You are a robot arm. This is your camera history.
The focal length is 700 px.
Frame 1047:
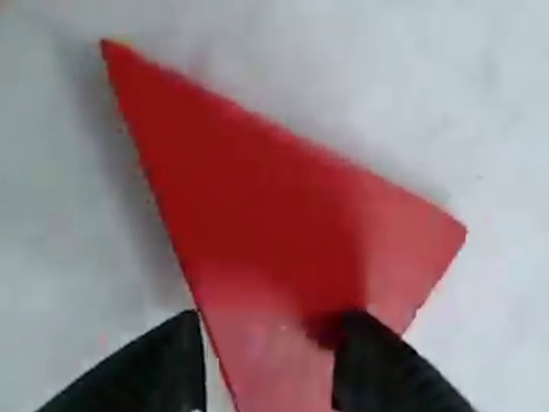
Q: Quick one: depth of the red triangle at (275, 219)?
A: 5.0in.
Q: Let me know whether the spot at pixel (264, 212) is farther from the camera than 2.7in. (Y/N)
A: Y.
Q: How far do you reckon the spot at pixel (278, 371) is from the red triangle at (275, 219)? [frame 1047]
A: 1.2in.
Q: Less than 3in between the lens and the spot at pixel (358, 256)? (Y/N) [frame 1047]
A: N.
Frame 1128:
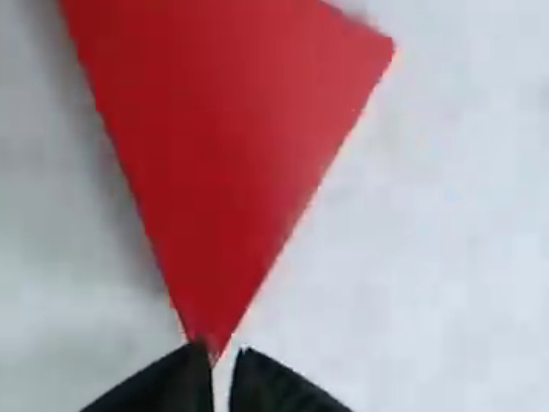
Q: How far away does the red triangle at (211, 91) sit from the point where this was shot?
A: 4.8in.
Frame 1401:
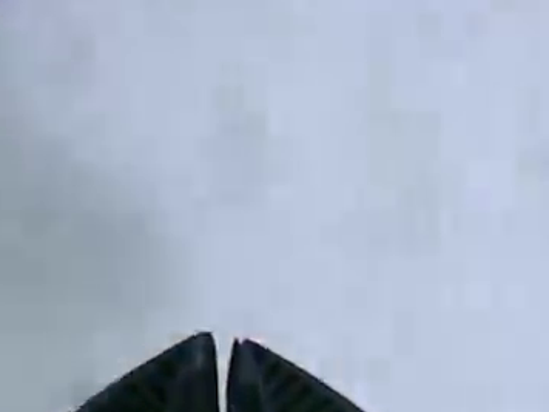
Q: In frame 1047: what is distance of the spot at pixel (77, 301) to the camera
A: 5.2in.
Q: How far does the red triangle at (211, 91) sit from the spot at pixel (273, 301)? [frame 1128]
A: 1.7in.
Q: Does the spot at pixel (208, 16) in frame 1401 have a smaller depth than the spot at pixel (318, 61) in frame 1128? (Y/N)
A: N.
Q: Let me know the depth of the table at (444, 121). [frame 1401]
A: 5.9in.
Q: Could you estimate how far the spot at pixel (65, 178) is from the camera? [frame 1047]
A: 5.0in.
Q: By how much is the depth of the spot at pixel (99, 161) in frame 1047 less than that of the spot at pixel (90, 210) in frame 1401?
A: 1.0in.
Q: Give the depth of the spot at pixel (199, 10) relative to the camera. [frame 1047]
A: 4.9in.
